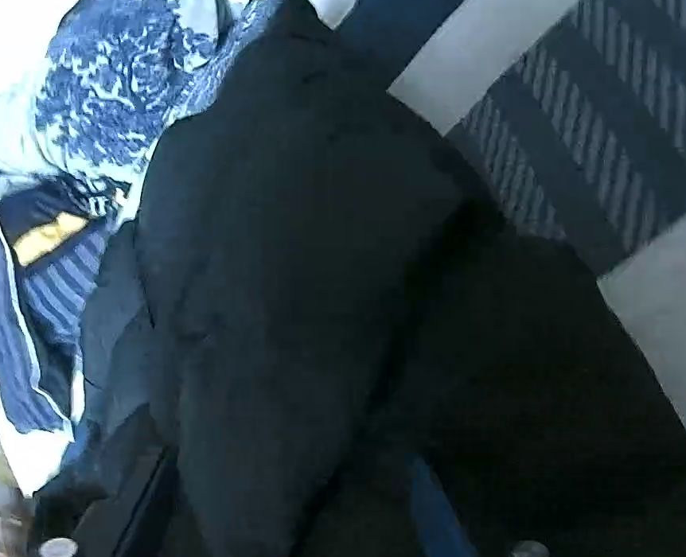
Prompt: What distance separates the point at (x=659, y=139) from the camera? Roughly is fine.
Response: 13cm.

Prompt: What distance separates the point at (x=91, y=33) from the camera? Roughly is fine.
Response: 49cm.

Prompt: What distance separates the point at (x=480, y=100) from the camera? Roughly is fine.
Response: 20cm.

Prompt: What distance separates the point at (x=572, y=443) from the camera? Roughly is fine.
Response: 10cm.

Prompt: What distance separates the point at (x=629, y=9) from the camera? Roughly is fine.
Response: 15cm.

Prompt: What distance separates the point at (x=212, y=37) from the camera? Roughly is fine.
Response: 49cm.

